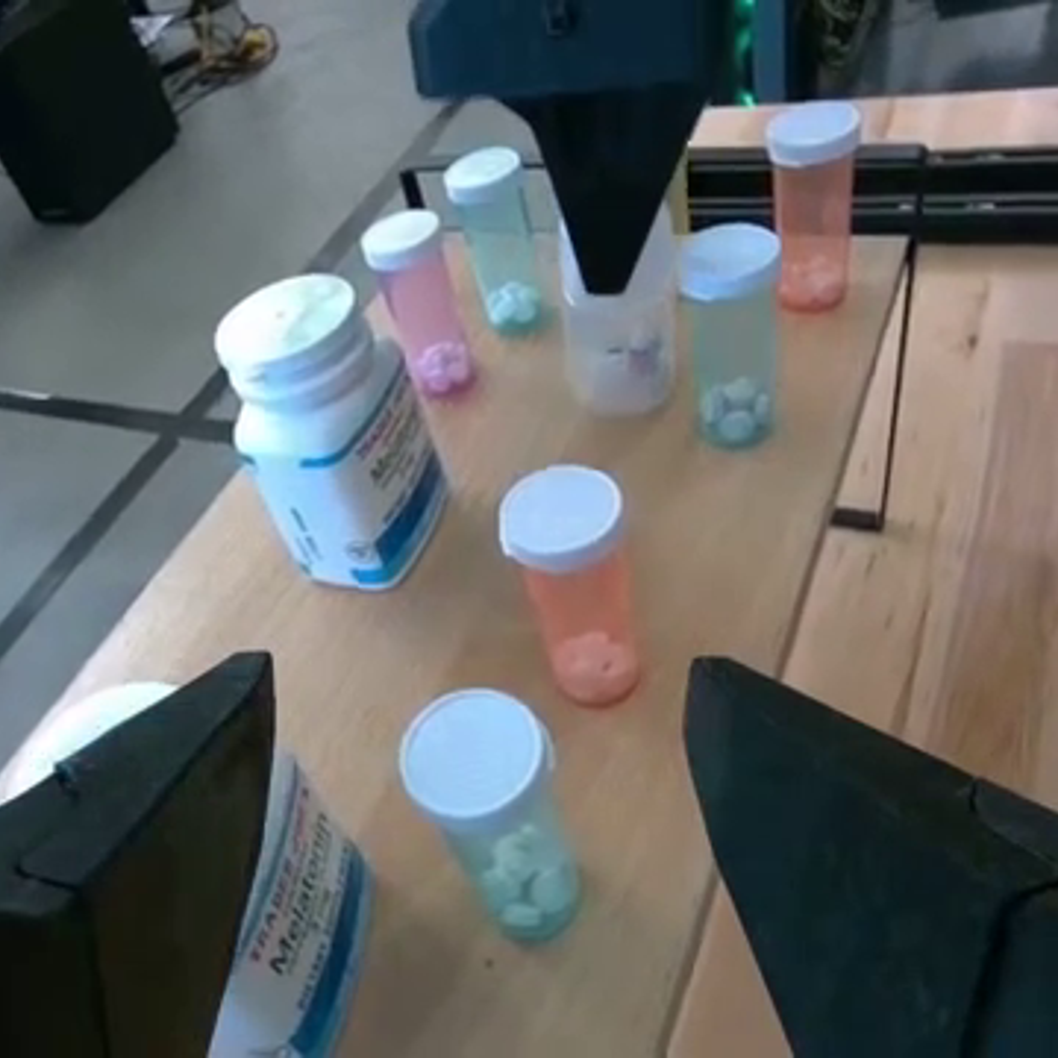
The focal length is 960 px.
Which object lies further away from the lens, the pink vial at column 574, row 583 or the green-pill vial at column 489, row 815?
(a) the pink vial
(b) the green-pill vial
a
